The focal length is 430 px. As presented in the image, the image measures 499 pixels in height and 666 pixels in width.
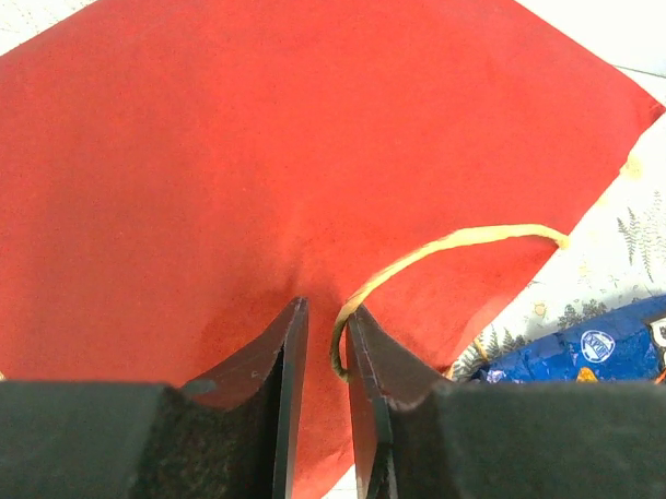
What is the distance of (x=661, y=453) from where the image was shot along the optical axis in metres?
0.030

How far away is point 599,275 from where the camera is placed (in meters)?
0.399

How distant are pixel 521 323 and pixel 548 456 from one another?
377 mm

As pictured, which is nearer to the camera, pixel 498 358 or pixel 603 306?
pixel 498 358

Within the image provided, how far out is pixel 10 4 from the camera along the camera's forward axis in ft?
1.071

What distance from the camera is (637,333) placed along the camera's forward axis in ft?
1.166

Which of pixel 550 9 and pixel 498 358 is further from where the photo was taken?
pixel 550 9

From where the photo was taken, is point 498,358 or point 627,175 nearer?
point 498,358

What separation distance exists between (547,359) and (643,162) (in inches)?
10.01

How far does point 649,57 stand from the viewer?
484mm

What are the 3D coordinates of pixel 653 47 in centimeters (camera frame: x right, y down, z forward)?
(36.5, -23.0, 47.8)

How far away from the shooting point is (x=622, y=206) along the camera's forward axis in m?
0.422

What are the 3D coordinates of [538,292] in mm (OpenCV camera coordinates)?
(185, 38, 382)

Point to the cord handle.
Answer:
[442, 246]

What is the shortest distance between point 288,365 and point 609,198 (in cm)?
44.3

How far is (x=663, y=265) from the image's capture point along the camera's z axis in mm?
417

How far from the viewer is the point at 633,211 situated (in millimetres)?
424

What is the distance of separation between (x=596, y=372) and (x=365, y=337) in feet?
1.093
